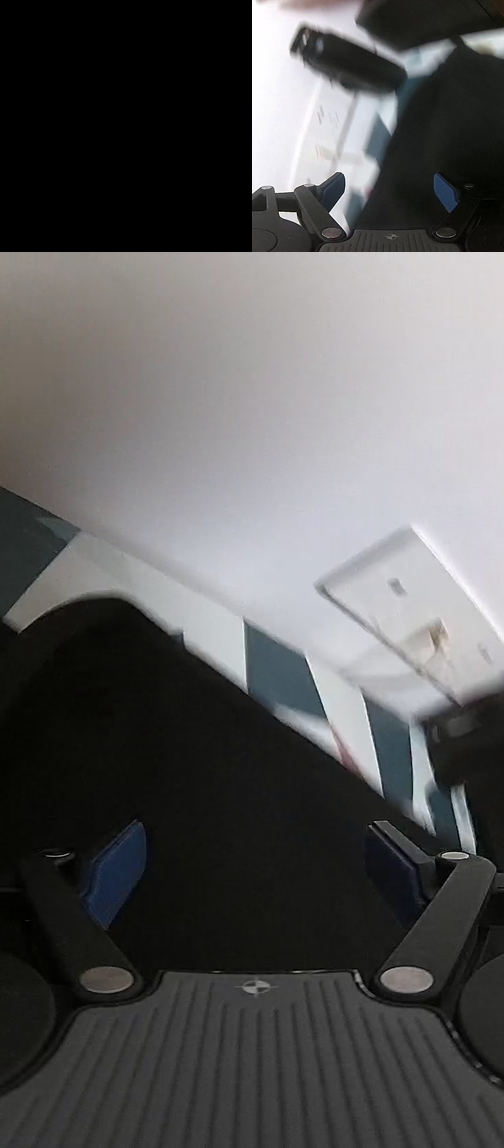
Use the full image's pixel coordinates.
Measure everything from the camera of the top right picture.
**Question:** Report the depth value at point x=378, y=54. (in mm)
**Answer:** 396 millimetres

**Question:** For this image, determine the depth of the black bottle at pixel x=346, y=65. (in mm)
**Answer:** 365 millimetres

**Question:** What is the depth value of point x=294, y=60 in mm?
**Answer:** 396 millimetres

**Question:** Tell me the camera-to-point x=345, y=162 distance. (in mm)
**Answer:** 475 millimetres

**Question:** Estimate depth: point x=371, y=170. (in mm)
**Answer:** 420 millimetres

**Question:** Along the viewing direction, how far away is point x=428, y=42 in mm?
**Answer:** 366 millimetres

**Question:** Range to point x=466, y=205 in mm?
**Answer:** 71 millimetres

